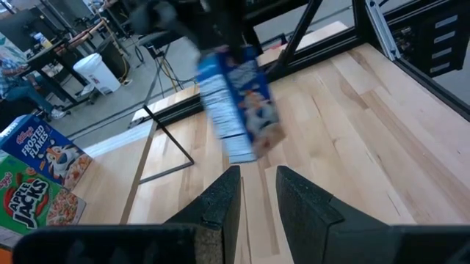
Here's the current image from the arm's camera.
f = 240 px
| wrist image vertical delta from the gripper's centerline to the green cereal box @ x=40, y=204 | 130 mm down |
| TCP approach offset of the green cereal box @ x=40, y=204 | 151 mm |
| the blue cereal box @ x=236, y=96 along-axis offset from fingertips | 152 mm |
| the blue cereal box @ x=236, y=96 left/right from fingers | 12 mm to the left |
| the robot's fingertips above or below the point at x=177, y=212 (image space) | above |
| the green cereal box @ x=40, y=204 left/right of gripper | left |
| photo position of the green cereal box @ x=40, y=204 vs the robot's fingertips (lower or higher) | lower |
